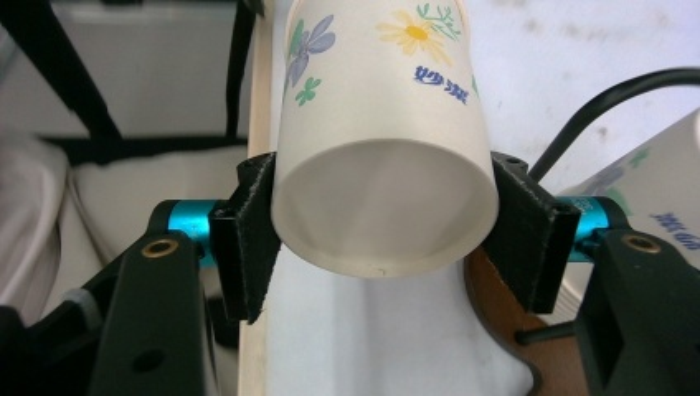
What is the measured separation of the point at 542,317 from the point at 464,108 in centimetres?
16.6

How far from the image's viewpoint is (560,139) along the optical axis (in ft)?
0.472

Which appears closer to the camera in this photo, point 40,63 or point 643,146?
point 643,146

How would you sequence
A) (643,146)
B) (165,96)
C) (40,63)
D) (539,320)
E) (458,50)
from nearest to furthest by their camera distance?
1. (458,50)
2. (643,146)
3. (539,320)
4. (40,63)
5. (165,96)

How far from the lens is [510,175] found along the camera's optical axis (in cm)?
8.6

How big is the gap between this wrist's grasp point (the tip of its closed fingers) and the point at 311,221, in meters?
0.034

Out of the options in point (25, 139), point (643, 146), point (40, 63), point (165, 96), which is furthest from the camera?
point (165, 96)

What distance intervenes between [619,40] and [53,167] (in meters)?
0.578

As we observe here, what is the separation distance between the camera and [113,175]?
15.31 inches

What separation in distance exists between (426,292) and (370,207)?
152mm

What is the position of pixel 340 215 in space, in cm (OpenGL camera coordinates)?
(-0.2, -0.4, -8.2)

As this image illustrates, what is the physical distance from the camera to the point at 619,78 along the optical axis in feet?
1.008

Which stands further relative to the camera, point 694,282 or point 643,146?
point 643,146

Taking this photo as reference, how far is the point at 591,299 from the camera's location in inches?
2.81

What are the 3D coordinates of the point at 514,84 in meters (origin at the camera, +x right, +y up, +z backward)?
(0.138, 0.095, -0.300)

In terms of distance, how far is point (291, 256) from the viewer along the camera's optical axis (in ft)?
0.734

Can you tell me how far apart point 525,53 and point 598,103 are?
0.225 meters

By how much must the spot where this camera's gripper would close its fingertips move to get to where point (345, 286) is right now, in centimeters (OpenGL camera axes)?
(-1.1, -4.7, -10.4)

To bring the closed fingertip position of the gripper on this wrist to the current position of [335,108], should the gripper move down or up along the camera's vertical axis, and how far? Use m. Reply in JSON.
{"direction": "up", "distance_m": 0.024}

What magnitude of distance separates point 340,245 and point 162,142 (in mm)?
499

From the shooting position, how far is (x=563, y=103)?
0.292m

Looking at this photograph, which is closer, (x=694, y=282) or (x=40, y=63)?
(x=694, y=282)

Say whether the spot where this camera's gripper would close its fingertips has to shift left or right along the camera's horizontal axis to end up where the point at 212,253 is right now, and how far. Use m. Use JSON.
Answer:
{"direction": "left", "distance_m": 0.038}

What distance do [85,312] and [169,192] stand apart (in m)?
0.348

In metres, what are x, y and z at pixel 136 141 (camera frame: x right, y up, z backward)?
(-0.303, 0.080, -0.508)

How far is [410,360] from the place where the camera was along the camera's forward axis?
7.78 inches

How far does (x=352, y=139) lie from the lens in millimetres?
67
